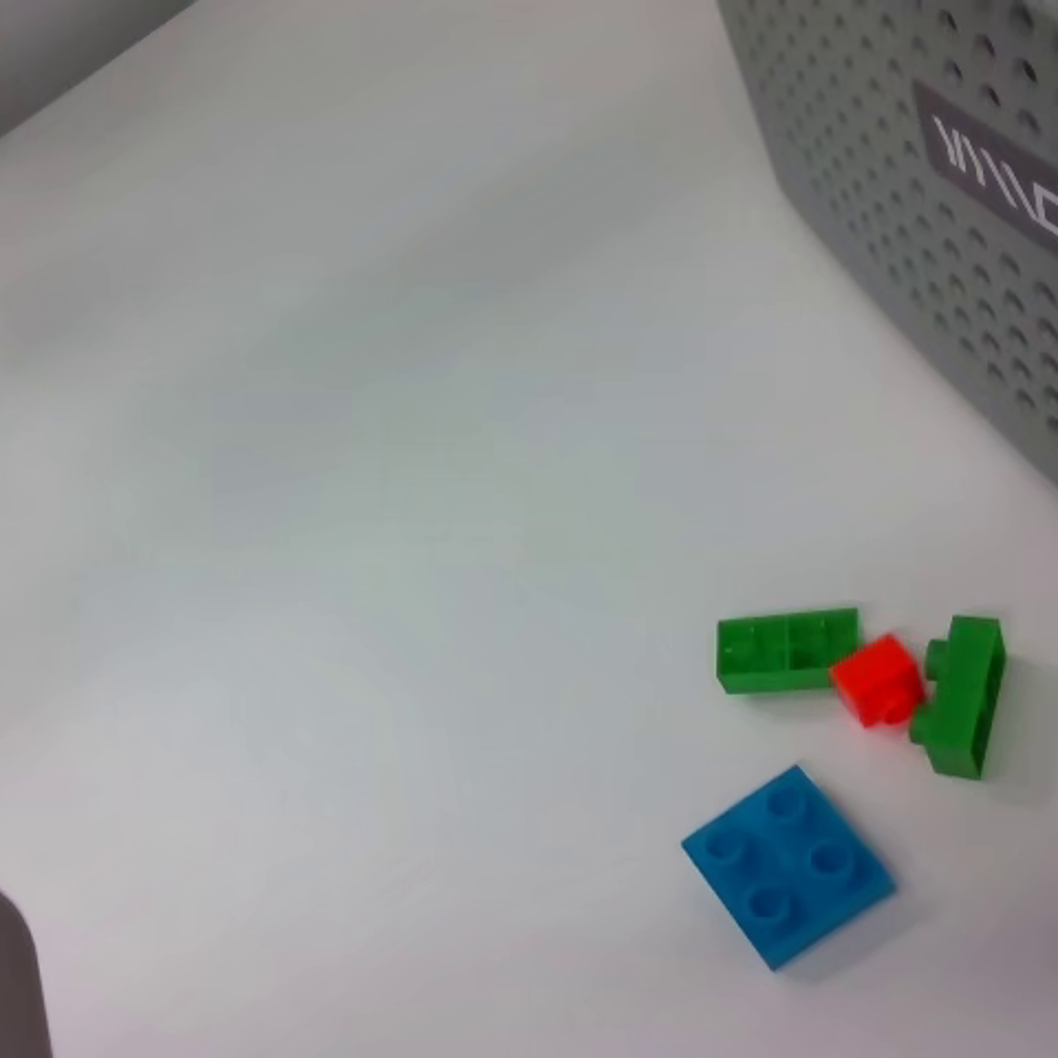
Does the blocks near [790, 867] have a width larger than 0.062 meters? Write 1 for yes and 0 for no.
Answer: 0
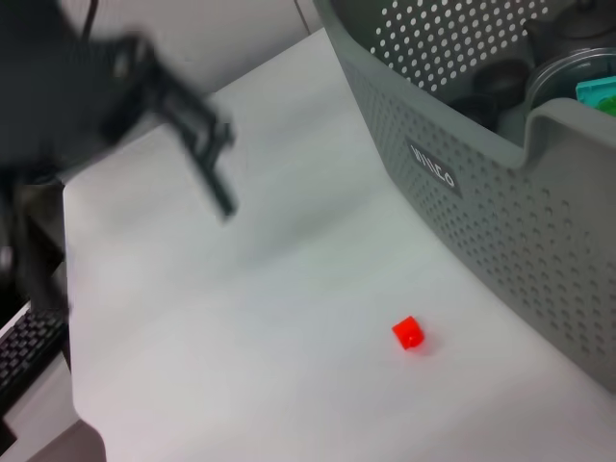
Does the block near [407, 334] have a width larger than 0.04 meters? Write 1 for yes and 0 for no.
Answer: 0
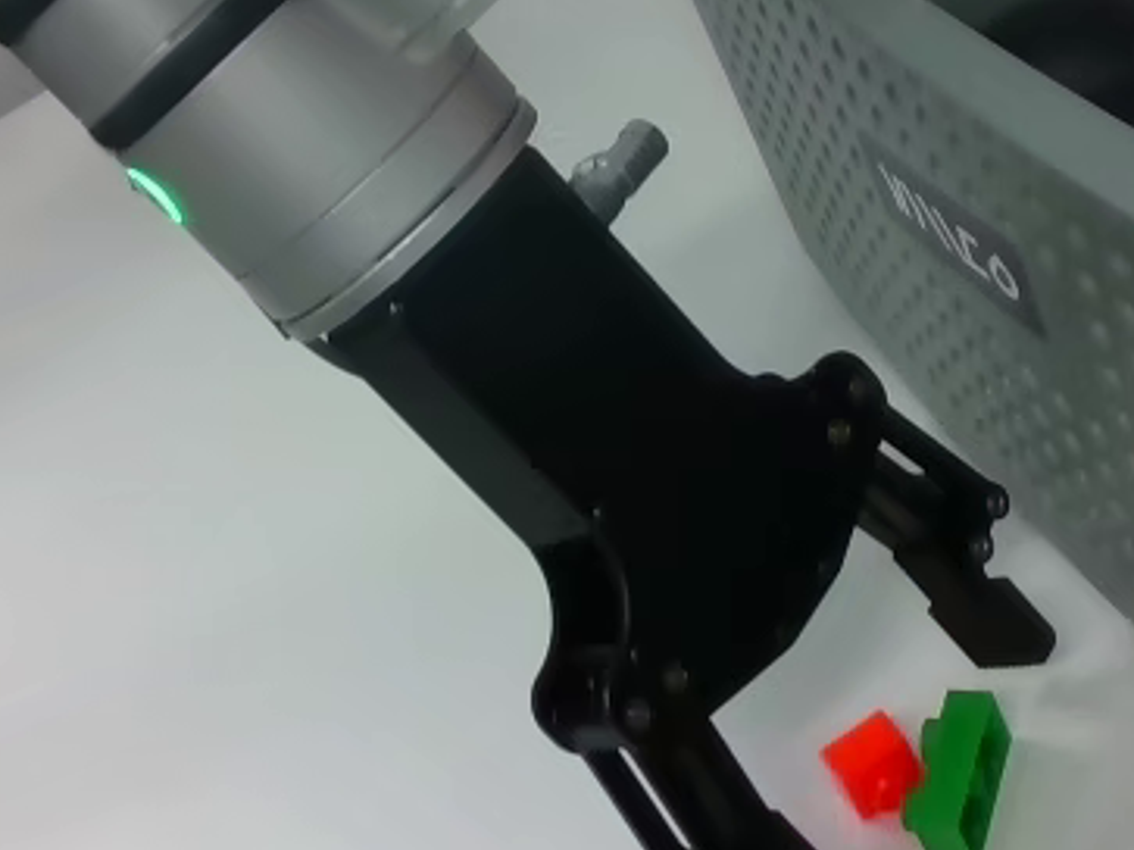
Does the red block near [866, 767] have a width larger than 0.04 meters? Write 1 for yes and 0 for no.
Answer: 0
